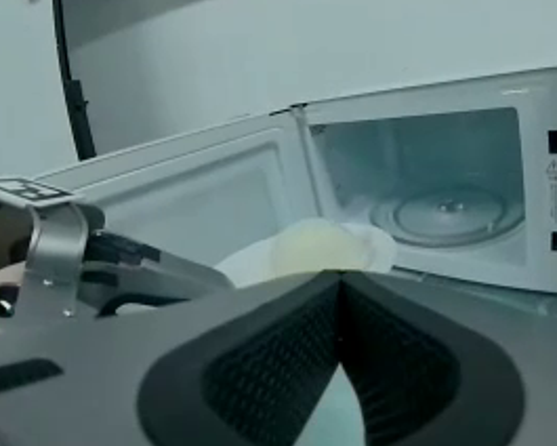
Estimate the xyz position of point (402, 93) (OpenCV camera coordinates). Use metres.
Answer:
(0.132, -0.133, 0.300)

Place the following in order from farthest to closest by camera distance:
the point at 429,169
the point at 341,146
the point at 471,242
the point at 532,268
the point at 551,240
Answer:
the point at 429,169, the point at 341,146, the point at 471,242, the point at 532,268, the point at 551,240

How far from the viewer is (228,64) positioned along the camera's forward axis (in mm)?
766

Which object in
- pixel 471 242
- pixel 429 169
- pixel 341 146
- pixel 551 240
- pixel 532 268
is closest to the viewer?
pixel 551 240

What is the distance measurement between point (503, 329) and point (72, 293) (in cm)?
17.7

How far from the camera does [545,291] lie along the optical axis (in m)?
0.29

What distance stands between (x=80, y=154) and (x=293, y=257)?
2.089 ft

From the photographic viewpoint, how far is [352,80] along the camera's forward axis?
695 millimetres

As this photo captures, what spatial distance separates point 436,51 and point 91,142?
834 millimetres

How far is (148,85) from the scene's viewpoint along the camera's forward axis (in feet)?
2.83

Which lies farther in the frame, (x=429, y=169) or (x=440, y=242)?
(x=429, y=169)

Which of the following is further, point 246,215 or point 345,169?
point 345,169

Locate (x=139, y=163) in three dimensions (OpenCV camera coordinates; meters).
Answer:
(-0.146, -0.056, 0.328)

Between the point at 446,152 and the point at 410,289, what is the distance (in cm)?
54.0

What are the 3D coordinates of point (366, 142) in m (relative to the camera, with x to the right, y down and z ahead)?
(0.162, -0.144, 0.558)

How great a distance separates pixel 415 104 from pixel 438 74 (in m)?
0.46

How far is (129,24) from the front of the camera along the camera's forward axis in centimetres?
80.0

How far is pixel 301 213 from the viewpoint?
1.547 ft

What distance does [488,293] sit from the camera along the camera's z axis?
347 mm

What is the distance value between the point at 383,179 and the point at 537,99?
399 millimetres

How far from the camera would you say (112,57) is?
865 mm

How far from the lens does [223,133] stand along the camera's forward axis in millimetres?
373

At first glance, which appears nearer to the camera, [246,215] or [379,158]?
[246,215]
